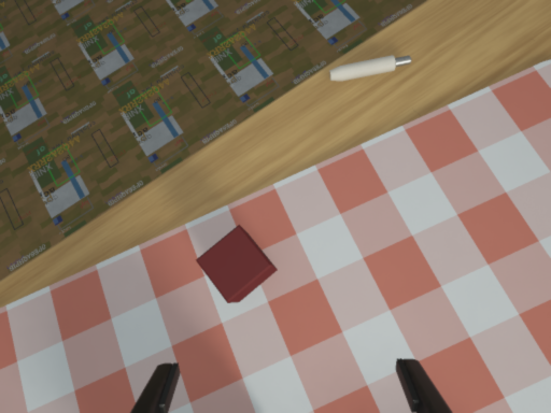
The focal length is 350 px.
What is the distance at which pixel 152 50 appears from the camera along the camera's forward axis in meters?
1.115

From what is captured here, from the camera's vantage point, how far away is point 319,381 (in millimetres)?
180

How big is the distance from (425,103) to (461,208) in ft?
0.227

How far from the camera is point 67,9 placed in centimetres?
119.3

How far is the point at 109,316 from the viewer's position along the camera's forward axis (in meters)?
0.199

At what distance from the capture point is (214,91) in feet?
3.454

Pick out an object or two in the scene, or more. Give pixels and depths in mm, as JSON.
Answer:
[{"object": "plug", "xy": [368, 68], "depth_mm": 217}, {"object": "block", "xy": [236, 265], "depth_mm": 169}]

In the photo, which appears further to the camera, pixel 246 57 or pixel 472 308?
pixel 246 57

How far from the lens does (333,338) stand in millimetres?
185

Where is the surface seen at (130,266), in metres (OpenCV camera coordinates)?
(-0.086, 0.035, 0.206)

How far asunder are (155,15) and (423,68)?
46.50 inches

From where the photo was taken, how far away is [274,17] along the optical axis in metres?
1.100

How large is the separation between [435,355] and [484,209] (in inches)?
3.32

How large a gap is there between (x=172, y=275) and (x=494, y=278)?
177 mm

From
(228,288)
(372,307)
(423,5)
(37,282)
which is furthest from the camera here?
(423,5)

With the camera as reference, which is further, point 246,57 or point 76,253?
point 246,57

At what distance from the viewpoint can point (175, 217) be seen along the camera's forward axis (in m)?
0.214

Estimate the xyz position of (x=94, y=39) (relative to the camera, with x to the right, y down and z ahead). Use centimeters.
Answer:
(-60.0, -55.4, 114.9)
